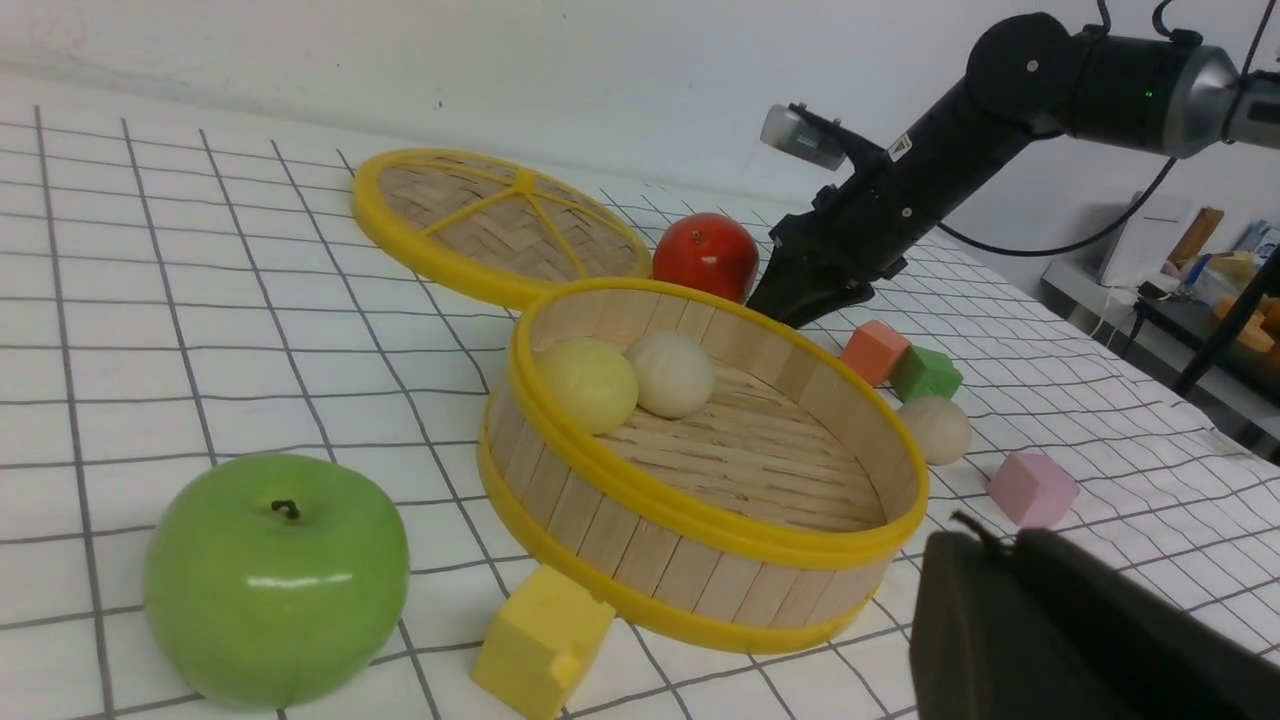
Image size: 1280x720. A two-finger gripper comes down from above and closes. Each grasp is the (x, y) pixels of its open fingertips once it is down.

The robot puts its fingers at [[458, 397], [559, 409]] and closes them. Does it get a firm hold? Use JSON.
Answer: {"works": true}

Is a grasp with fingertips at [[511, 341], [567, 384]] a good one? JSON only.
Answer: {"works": false, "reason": "off_balance"}

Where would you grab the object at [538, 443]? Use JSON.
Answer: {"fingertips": [[501, 332], [564, 363]]}

